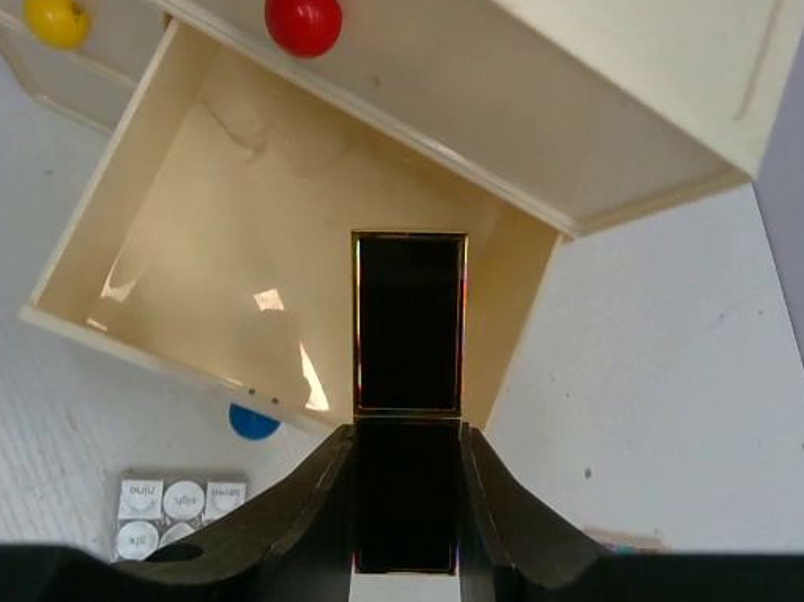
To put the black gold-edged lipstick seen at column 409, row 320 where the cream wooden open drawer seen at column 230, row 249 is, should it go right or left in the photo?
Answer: left
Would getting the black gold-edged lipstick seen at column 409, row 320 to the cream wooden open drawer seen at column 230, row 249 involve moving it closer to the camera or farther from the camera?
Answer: farther
